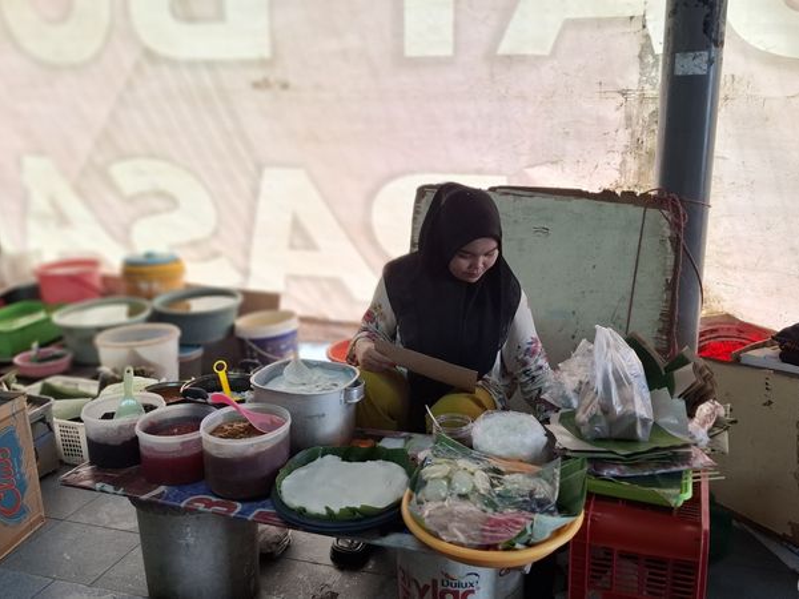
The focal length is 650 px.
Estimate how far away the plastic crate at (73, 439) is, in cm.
296.9
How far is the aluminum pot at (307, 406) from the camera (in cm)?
193.3
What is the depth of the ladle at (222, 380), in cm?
205.3
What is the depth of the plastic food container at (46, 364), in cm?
380.3
